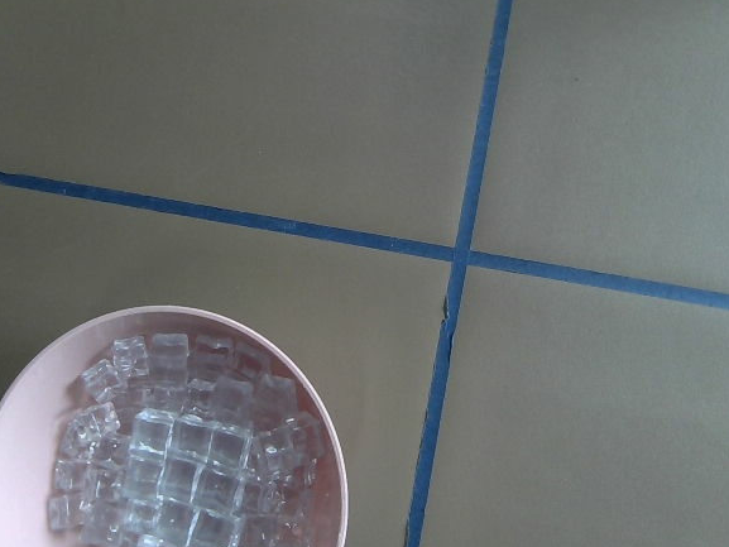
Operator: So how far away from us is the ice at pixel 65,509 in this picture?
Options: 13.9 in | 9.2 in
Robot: 13.9 in
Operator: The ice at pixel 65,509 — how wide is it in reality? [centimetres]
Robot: 2.1 cm
